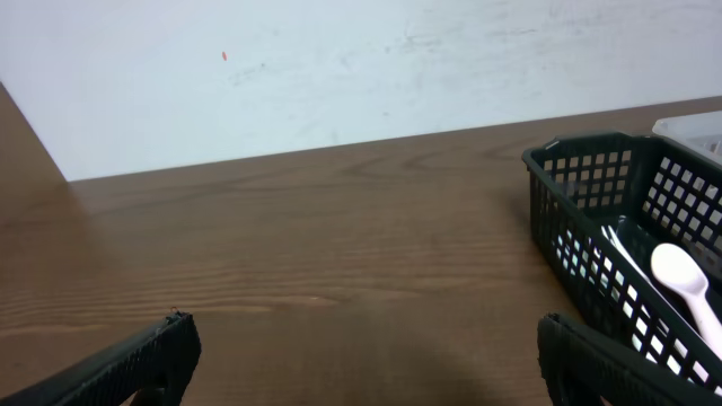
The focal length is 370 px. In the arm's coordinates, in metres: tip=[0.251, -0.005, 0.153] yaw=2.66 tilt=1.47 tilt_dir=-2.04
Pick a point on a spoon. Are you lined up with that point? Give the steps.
Spoon: at (688, 276)
Where the gripper would land if lowered vertically: below the image
Offset right in the image ≈ 0.234 m
Offset up in the image ≈ 0.146 m
Image right, in the arm's axes = (cos(yaw), sin(yaw)) = (cos(2.66), sin(2.66)) = (-0.886, 0.463)
Image up, in the arm's axes = (-sin(yaw), cos(yaw)) = (-0.463, -0.886)
Move = offset right · image right + offset up · image up = 0.234 · (-0.886, 0.463) + 0.146 · (-0.463, -0.886) = (-0.275, -0.021) m
Target = tip + move = (0.251, -0.005) + (-0.275, -0.021) = (-0.024, -0.026) m
Distance to move = √((-0.275)² + (-0.021)²) = 0.276 m
Lined up (within 0.02 m)? 0.276 ≥ 0.02, so no
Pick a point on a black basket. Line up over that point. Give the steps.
Black basket: at (587, 226)
Where the gripper would land if lowered vertically: below the image
Offset right in the image ≈ 0.135 m
Offset up in the image ≈ 0.128 m
Image right, in the arm's axes = (cos(yaw), sin(yaw)) = (cos(2.66), sin(2.66)) = (-0.886, 0.463)
Image up, in the arm's axes = (-sin(yaw), cos(yaw)) = (-0.463, -0.886)
Move = offset right · image right + offset up · image up = 0.135 · (-0.886, 0.463) + 0.128 · (-0.463, -0.886) = (-0.179, -0.051) m
Target = tip + move = (0.251, -0.005) + (-0.179, -0.051) = (0.072, -0.056) m
Distance to move = √((-0.179)² + (-0.051)²) = 0.186 m
Lined up before the move (within 0.02 m)? 0.186 ≥ 0.02, so no
